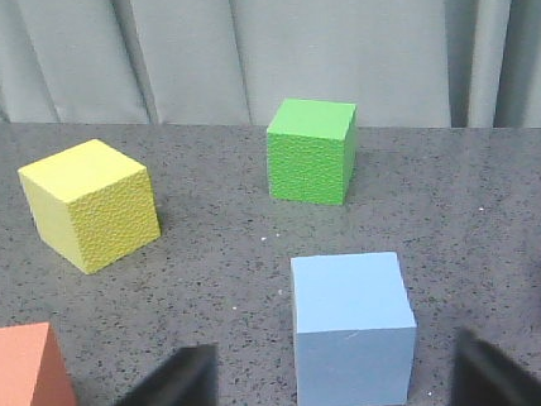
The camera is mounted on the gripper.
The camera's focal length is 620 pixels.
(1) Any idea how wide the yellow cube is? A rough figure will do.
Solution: around 4 in
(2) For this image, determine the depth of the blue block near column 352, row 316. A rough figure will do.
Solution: around 12 in
